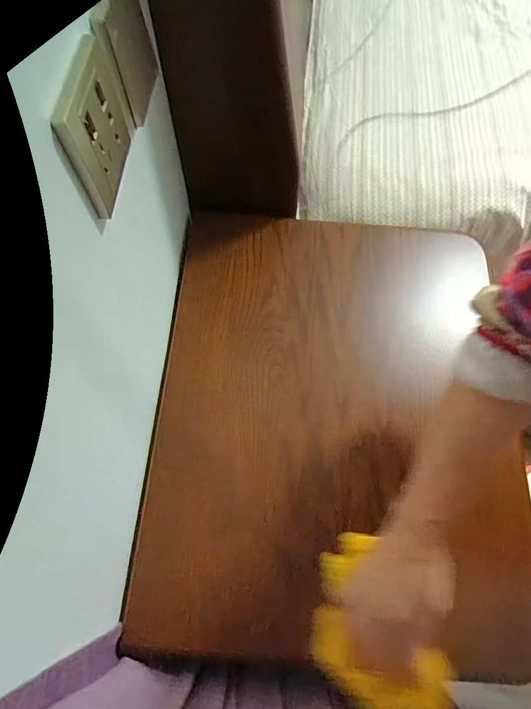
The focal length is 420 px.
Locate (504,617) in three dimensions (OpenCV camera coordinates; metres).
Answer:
(0.238, 0.261, 0.414)

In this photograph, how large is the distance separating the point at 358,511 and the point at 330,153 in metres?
0.635

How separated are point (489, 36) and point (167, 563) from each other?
1178 millimetres

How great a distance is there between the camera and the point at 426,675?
1.288ft

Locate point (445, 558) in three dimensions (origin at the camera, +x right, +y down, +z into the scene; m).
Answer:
(0.171, 0.193, 0.393)

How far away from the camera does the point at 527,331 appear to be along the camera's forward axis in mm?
313

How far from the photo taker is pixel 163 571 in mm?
452

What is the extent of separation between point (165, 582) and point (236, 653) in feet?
0.334

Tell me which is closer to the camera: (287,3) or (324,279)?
(324,279)

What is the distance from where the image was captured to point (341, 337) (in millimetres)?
587

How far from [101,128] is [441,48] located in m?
0.876

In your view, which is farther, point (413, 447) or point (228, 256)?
point (228, 256)

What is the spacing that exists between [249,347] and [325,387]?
113 millimetres

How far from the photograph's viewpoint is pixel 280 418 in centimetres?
51.6

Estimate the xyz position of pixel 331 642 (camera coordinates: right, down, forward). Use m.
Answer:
(0.065, 0.284, 0.411)

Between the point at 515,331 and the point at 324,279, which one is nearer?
the point at 515,331

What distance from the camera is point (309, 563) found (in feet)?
1.506

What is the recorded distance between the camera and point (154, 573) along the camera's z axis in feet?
1.475

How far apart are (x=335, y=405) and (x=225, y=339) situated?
16.9cm

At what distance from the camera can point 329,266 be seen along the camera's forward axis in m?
0.618

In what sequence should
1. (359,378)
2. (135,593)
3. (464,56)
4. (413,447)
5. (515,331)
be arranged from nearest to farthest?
(515,331) → (135,593) → (413,447) → (359,378) → (464,56)

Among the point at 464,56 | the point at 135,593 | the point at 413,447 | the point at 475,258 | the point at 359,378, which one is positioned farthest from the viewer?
the point at 464,56

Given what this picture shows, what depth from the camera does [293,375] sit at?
1.777 feet
